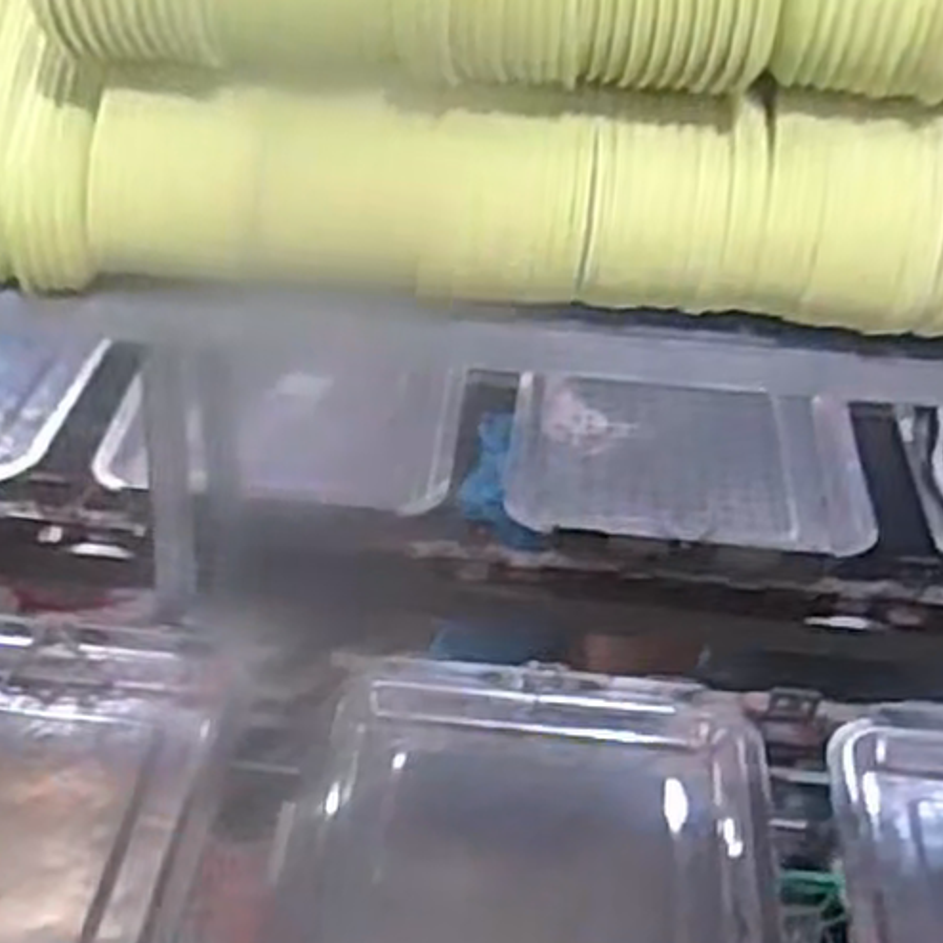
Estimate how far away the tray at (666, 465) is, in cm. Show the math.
Edges: (509, 449), (866, 479)
Physical span: about 28.5 cm
Span in the image = sqrt((866 - 509)^2 + (479 - 449)^2) = 358 px
Focal length: about 1410 px
Distance = focal length * physical span / span in the image = 1410 * 28.5 / 358 = 112.2 cm
